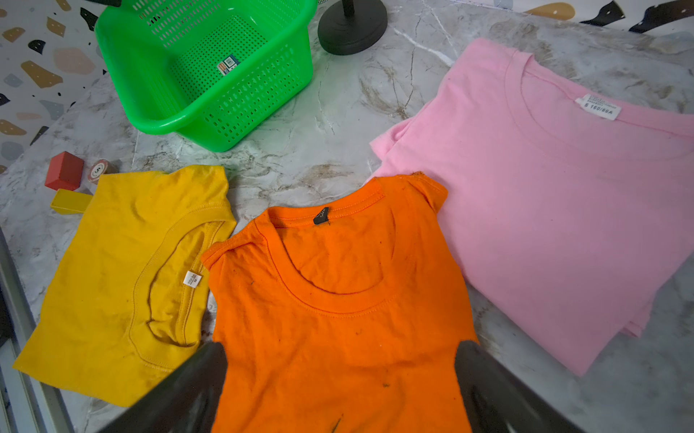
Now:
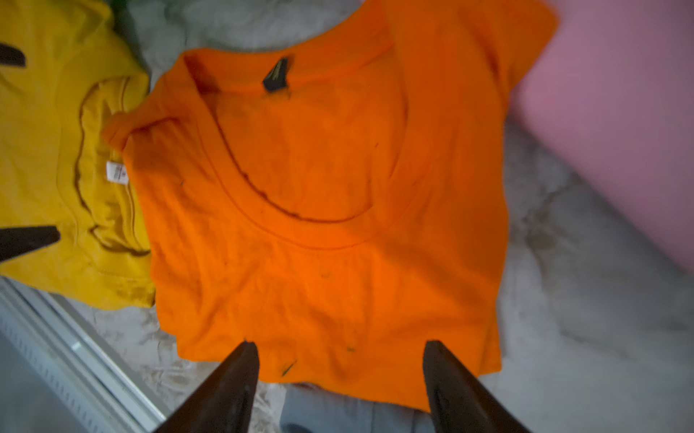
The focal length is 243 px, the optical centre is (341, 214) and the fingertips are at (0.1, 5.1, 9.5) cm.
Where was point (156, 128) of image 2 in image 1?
[240, 249]
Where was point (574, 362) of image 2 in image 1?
out of view
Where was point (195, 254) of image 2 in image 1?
[253, 337]
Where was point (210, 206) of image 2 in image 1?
[271, 296]
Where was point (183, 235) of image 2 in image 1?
[247, 321]
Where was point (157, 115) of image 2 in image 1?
[244, 241]
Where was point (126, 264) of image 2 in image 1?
[167, 355]
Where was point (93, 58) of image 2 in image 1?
[209, 210]
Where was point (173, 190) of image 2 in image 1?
[245, 288]
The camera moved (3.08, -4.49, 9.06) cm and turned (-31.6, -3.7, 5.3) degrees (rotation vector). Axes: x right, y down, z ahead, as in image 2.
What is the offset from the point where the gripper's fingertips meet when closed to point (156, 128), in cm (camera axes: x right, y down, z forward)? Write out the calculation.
Same point in image 1: (240, 249)
Lens distortion: small
Corrected for the turn = (240, 249) rotated by (31.6, 3.7, -5.3) degrees = (250, 119)
Shift in x = 250 - 156 = 94 px
Pixels from centre = 250 - 341 = -91 px
Depth = (focal length · move right - pixels from centre · move ahead) / shift = (243 · 3.08 - (-91) · 9.06) / 94 = (748.44 - (-824.46)) / 94 = 1572.9 / 94 = 16.7 cm
Right of the camera ≈ -12.7 cm
Down from the camera ≈ -5.5 cm
Offset = (right, down, depth) - fingertips = (-12.7, -5.5, 16.7) - (0.1, 5.1, 9.5) = (-12.8, -10.6, 7.2) cm
Is that point where the fingertips would close? no
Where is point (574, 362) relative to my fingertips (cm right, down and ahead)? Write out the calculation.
Same point in image 1: out of view, so can't triangulate
Depth by eye ≈ 13.6 cm
Right of the camera ≈ 13.1 cm
Down from the camera ≈ 7.7 cm
Offset = (right, down, depth) - fingertips = (13.1, 7.7, 13.6) - (0.1, 5.1, 9.5) = (13.0, 2.6, 4.1) cm
Is that point where the fingertips would close? no
